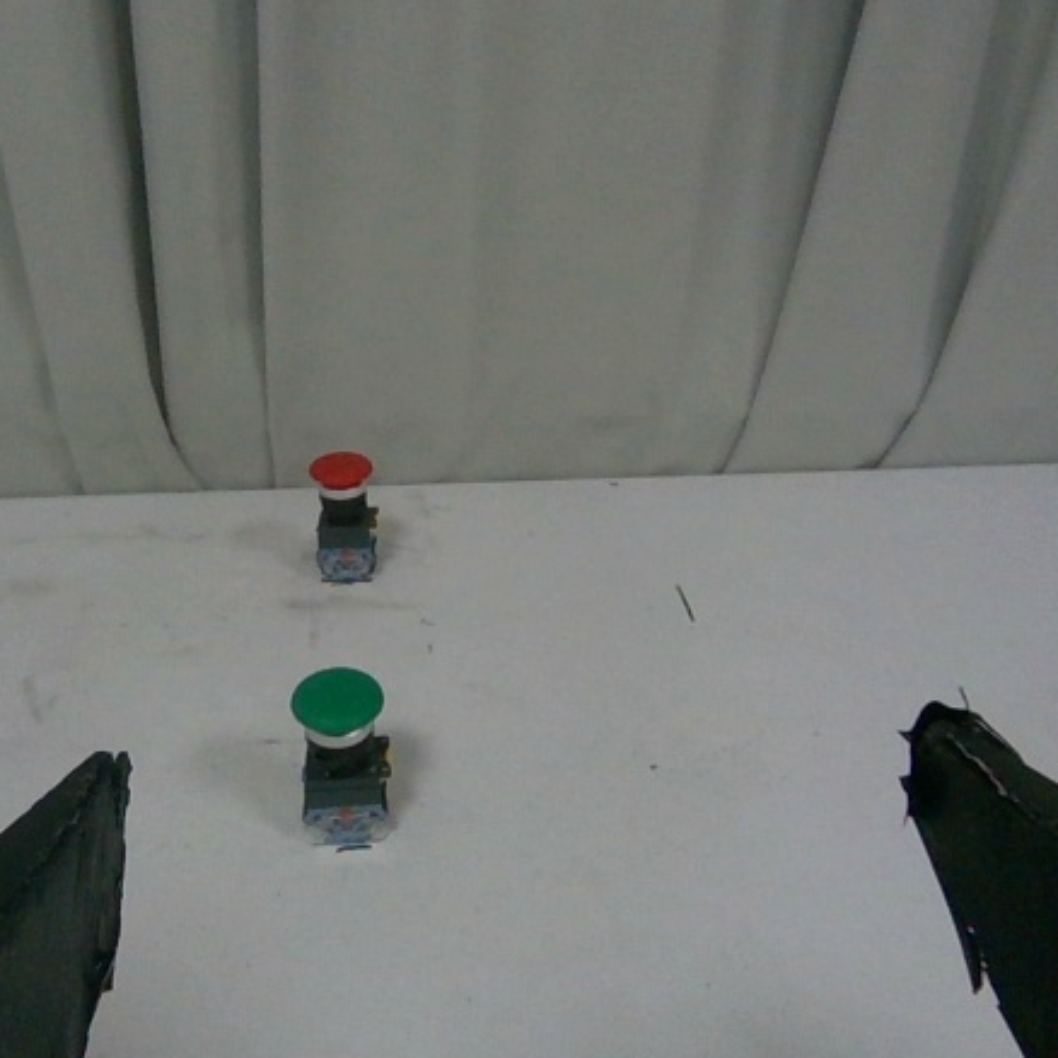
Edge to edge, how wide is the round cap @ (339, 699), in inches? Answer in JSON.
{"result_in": 1.4}
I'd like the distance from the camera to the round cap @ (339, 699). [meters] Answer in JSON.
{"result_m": 0.396}
